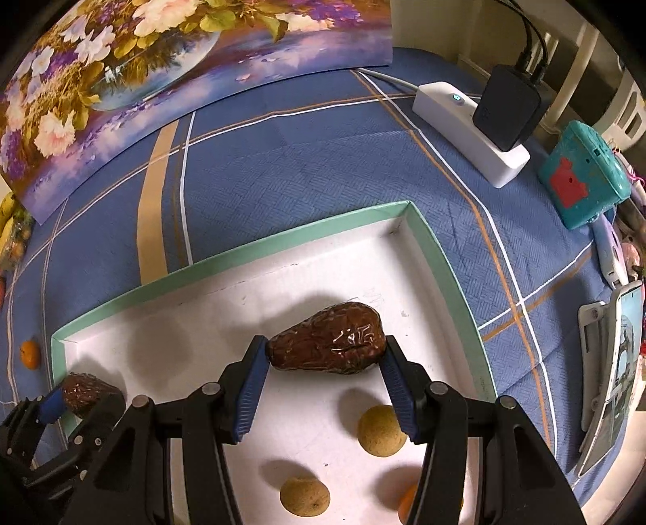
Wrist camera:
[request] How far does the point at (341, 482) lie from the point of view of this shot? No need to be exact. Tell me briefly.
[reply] Somewhere near 0.10 m.
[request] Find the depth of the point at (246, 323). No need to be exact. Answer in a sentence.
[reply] It's 0.13 m away.
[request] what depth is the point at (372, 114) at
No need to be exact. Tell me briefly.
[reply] Around 0.18 m.
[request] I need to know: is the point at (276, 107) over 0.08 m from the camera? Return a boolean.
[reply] True
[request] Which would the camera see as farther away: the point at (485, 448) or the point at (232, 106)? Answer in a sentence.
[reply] It would be the point at (232, 106).
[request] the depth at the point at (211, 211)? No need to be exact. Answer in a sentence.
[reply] I'd say 0.15 m.
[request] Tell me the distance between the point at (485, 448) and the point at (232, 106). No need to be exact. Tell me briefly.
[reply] About 0.31 m, straight-line.
